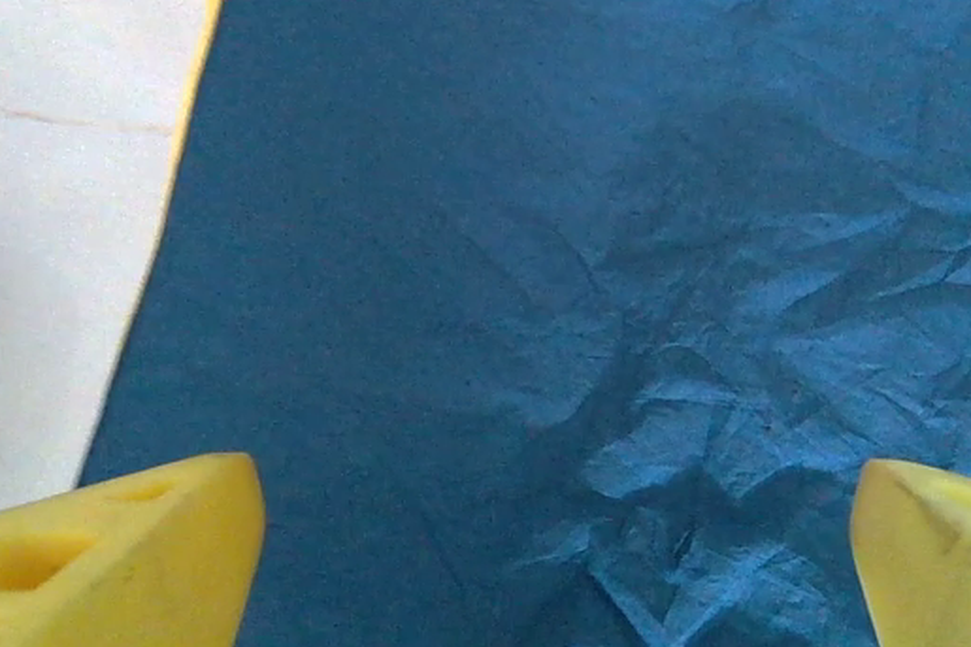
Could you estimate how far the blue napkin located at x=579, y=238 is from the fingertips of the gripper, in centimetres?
5.5 cm

